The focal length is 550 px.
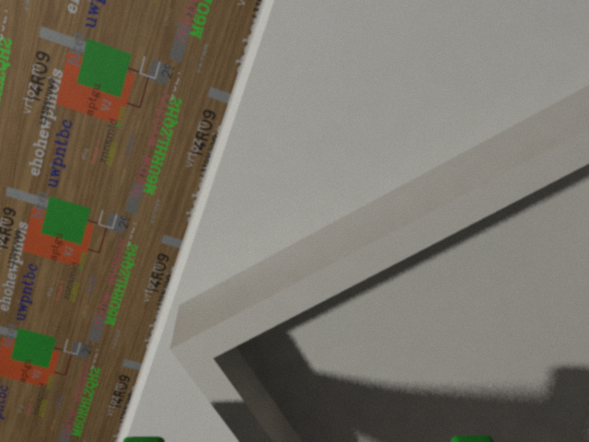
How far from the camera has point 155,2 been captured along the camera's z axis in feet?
2.31

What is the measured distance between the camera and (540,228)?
157mm

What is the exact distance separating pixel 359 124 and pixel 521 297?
0.235 feet

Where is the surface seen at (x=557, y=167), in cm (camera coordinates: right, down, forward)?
(6.1, -1.2, 13.0)

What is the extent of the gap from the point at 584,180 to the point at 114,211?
0.73m

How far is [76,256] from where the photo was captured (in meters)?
0.82

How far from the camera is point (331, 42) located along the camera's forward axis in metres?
0.14

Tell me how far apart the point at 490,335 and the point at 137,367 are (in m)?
0.82

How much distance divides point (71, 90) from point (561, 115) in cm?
71.5

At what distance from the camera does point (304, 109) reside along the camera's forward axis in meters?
0.14

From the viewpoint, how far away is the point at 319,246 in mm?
145

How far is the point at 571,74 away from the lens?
0.15 metres

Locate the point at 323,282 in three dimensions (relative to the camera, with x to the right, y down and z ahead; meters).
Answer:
(0.007, 0.015, 0.134)

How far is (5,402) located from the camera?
89.4cm
